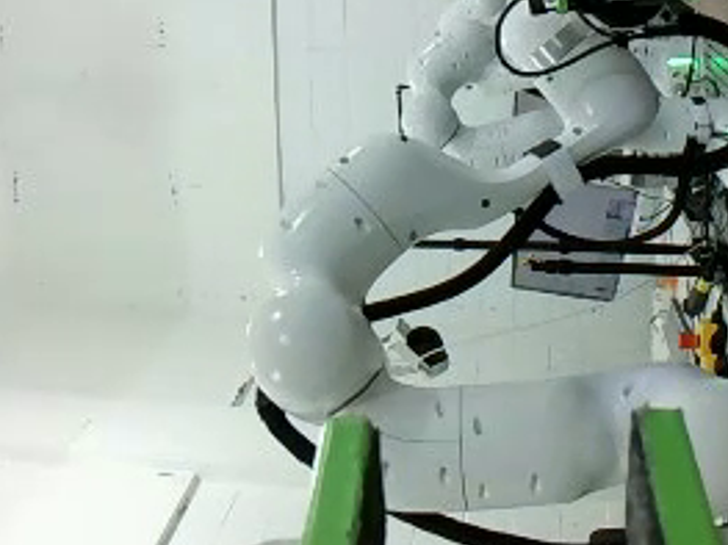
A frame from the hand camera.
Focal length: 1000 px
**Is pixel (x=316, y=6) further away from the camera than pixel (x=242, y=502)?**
Yes

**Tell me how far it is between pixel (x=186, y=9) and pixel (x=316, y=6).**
About 1.9 feet

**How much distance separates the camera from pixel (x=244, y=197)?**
About 15.4 feet

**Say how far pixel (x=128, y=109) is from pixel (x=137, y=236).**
About 2.1 feet

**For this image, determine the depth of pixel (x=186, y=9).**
About 14.2 feet

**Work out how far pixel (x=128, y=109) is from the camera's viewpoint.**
About 14.8 feet

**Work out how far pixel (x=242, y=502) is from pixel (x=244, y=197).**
About 5.5 feet

